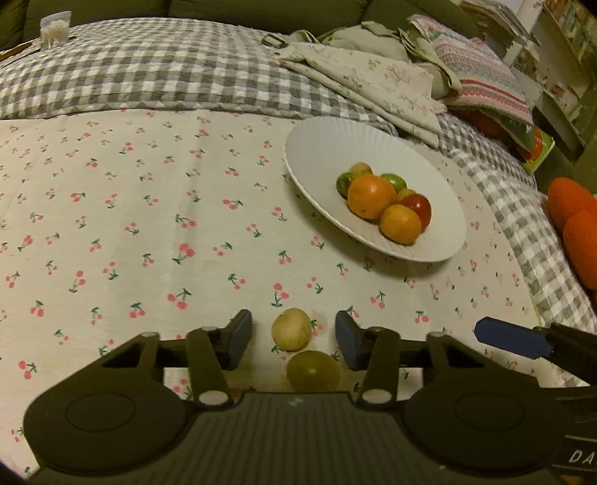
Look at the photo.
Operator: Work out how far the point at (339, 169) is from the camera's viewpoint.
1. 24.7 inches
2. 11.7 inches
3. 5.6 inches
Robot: 2. 11.7 inches
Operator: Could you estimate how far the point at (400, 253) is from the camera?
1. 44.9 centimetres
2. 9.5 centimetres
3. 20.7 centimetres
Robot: 3. 20.7 centimetres
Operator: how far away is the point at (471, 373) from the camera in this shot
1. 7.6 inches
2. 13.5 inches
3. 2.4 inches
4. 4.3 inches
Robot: 3. 2.4 inches
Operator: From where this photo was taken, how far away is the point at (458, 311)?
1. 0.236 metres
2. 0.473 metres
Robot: 1. 0.236 metres
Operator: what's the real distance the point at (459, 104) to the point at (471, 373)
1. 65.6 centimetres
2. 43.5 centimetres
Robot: 1. 65.6 centimetres
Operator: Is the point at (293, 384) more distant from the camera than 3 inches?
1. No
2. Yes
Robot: 2. Yes
